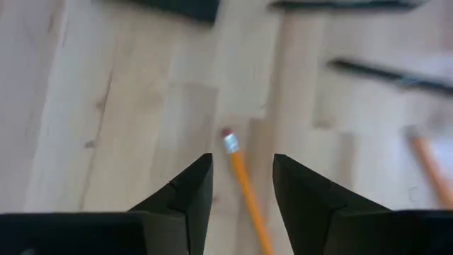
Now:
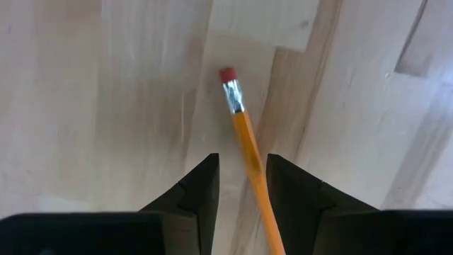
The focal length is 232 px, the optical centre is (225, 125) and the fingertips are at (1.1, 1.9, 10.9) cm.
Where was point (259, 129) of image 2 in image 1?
[246, 163]
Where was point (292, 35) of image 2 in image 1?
[257, 111]
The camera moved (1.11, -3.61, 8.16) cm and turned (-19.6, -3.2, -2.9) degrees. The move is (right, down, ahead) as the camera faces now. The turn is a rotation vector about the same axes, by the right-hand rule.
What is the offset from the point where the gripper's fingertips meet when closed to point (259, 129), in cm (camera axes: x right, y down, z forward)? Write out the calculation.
Match in image 1: (246, 163)
Lens distortion: small
With the camera's turn undone = (246, 163) rotated by (19.6, 3.2, 2.9) degrees = (259, 84)
Parallax in y = 84 - 129 = -45 px
Pixels from centre = 84 - 125 = -41 px
Depth = (focal length × move down - pixels from centre × move ahead) / parallax = (232 × (-3.61) - (-41) × 8.16) / (-45) = (-837.52 - (-334.56)) / (-45) = -502.96 / (-45) = 11.2 cm
Right of the camera = (x - centre x) × depth / focal length = (259 - 225) × 11.2 / 232 = 1.6 cm
Down from the camera = (y - centre y) × depth / focal length = (129 - 125) × 11.2 / 232 = 0.2 cm
Offset = (right, down, depth) - fingertips = (1.6, 0.2, 11.2) - (1.1, 1.9, 10.9) = (0.5, -1.7, 0.3) cm
Would the fingertips close on that exact spot? maybe
